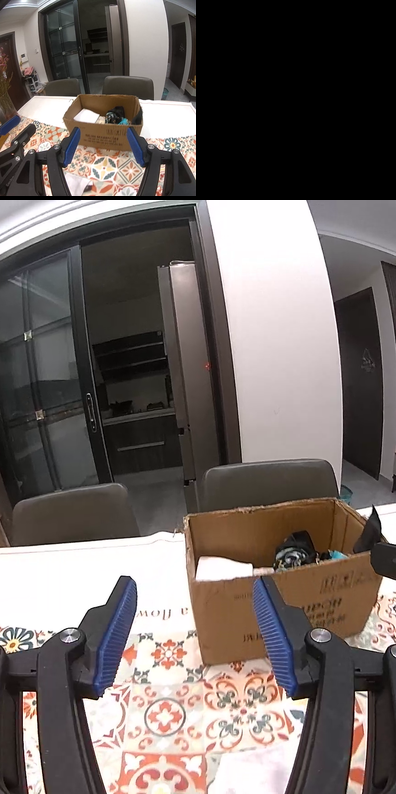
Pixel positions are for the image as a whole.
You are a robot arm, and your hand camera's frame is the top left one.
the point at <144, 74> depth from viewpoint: 1.240 m
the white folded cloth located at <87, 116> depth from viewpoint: 0.367 m
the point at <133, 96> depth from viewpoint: 0.329 m
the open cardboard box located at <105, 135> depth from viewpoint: 0.257 m
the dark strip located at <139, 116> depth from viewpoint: 0.232 m
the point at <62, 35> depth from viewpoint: 1.307 m
